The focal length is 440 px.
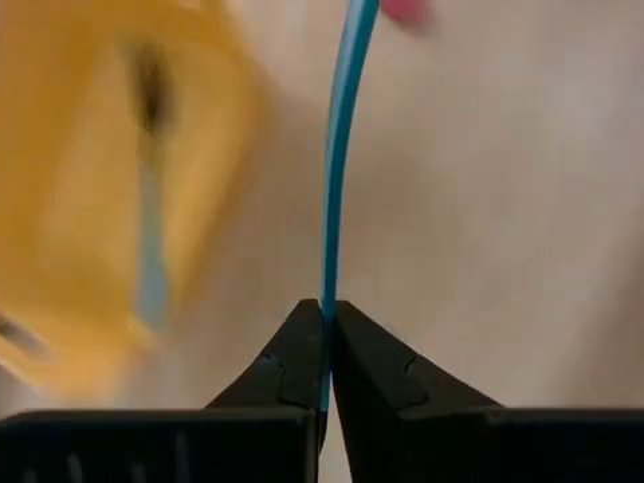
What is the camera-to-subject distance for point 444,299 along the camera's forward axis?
9.28 inches

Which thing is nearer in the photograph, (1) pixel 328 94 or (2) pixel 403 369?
(2) pixel 403 369

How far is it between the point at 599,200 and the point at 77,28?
0.961ft

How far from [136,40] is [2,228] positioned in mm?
142

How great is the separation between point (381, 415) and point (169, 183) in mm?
237

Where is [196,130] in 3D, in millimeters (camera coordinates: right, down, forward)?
(-78, -68, 263)

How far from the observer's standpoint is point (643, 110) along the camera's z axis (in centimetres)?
21.7

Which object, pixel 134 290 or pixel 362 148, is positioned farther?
pixel 134 290

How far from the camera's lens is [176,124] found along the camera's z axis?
0.266 metres

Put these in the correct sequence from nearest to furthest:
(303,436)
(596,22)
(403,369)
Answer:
(303,436) → (403,369) → (596,22)

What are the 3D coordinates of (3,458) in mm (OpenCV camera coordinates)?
(-26, 18, 33)

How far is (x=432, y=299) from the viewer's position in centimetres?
23.7

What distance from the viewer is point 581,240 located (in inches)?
8.76

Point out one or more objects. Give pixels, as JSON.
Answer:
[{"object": "blue fork", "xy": [334, 175]}]

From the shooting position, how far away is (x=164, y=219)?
0.883ft

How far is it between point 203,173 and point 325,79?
0.091 metres

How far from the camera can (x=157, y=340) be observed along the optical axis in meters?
0.271

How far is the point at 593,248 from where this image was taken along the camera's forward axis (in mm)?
221
